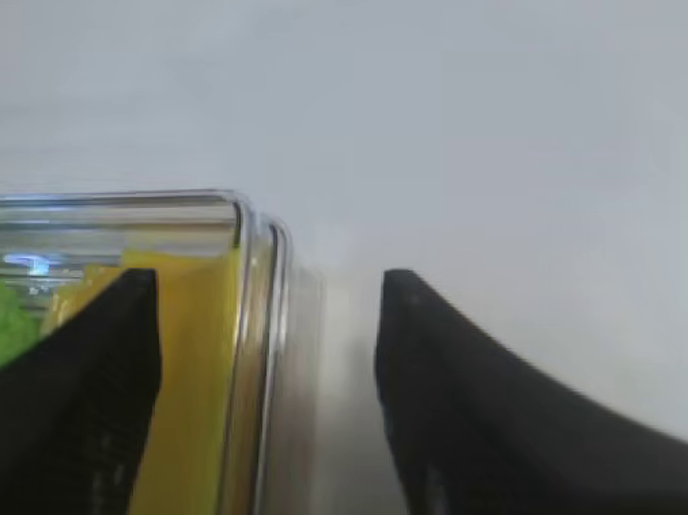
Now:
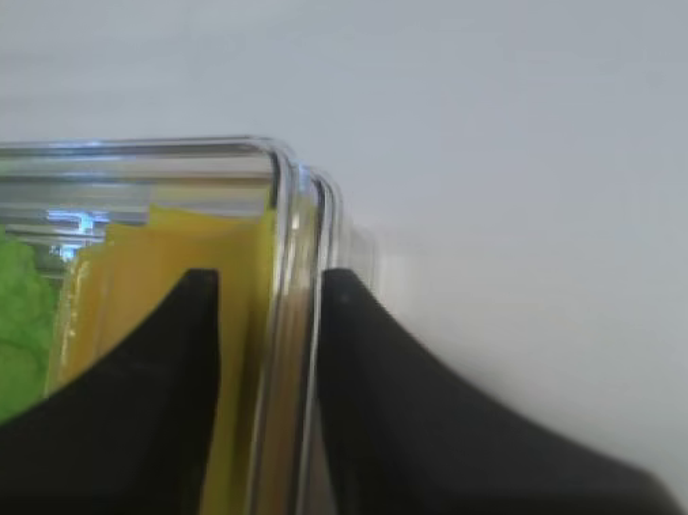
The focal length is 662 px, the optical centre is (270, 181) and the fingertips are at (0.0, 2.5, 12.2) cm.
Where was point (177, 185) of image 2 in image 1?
[152, 229]
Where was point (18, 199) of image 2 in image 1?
[2, 244]
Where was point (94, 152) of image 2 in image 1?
[73, 203]
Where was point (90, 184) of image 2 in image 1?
[69, 230]
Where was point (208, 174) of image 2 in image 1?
[182, 220]
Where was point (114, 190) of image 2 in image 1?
[92, 236]
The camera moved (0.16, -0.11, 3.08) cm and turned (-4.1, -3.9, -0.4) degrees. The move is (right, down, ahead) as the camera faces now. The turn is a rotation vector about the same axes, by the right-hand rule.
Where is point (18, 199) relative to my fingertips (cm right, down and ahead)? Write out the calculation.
Same point in image 1: (2, 244)
Lens distortion: small
Corrected for the turn = (2, 244) rotated by (4.1, 3.9, 0.4) degrees = (54, 194)
Shift in x = 54 - 18 = 36 px
Pixels from centre = 54 - 270 = -216 px
Depth = (focal length * move right - pixels from centre * move ahead) / shift = (662 * 0.16 - (-216) * 3.08) / 36 = (105.92 - (-665.28)) / 36 = 771.2 / 36 = 21.4 cm
Right of the camera = (x - centre x) * depth / focal length = (18 - 270) * 21.4 / 662 = -8.1 cm
Down from the camera = (y - centre y) * depth / focal length = (199 - 181) * 21.4 / 662 = 0.6 cm
Offset = (right, down, depth) - fingertips = (-8.1, 0.6, 21.4) - (0.0, 2.5, 12.2) = (-8.1, -1.9, 9.2) cm
Would the fingertips close on that exact spot? no
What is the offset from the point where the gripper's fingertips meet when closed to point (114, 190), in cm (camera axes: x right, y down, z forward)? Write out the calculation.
Same point in image 1: (92, 236)
Lens distortion: small
Corrected for the turn = (92, 236) rotated by (4.1, 3.9, 0.4) degrees = (140, 187)
Shift in x = 140 - 114 = 26 px
Pixels from centre = 140 - 270 = -130 px
Depth = (focal length * move right - pixels from centre * move ahead) / shift = (662 * 0.16 - (-130) * 3.08) / 26 = (105.92 - (-400.4)) / 26 = 506.32 / 26 = 19.5 cm
Right of the camera = (x - centre x) * depth / focal length = (114 - 270) * 19.5 / 662 = -4.6 cm
Down from the camera = (y - centre y) * depth / focal length = (190 - 181) * 19.5 / 662 = 0.3 cm
Offset = (right, down, depth) - fingertips = (-4.6, 0.3, 19.5) - (0.0, 2.5, 12.2) = (-4.6, -2.2, 7.3) cm
Would the fingertips close on that exact spot? no
